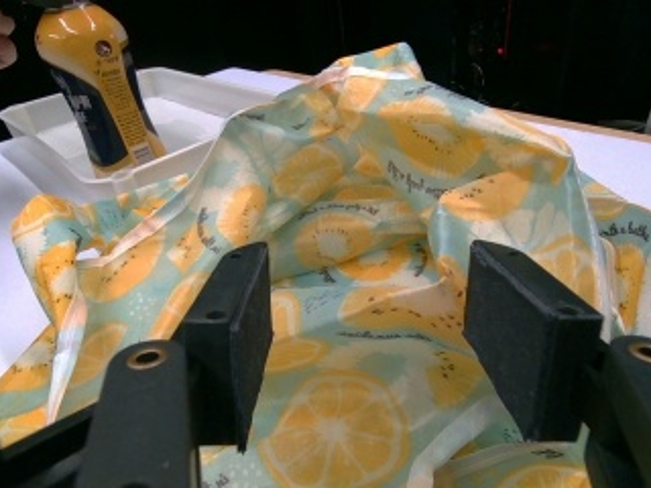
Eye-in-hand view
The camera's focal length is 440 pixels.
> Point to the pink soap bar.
not in this picture
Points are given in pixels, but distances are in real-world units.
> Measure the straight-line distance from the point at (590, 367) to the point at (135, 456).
about 6.4 centimeters
